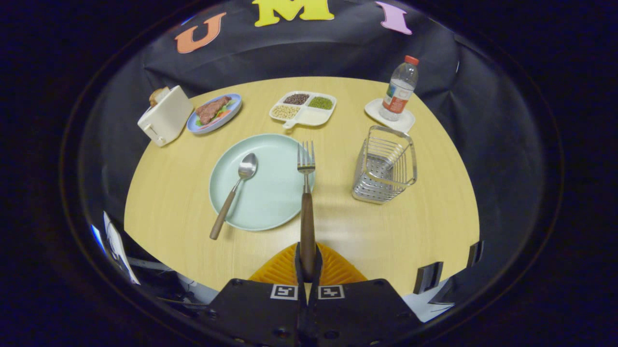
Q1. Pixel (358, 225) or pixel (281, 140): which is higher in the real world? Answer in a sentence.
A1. It's pixel (281, 140).

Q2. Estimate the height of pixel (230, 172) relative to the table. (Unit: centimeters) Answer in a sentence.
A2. Its height is 1.6 centimetres.

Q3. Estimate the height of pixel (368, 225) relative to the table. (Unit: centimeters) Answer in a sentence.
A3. Its height is 0.0 centimetres.

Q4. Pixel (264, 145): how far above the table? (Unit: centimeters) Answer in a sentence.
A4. It's 1.9 centimetres up.

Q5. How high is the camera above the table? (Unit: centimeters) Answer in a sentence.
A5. The camera is at 25.4 centimetres.

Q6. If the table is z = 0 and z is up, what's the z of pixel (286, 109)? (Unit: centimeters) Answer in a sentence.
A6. Its height is 2.6 centimetres.

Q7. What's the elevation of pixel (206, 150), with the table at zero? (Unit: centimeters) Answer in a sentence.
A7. Its height is 1.8 centimetres.

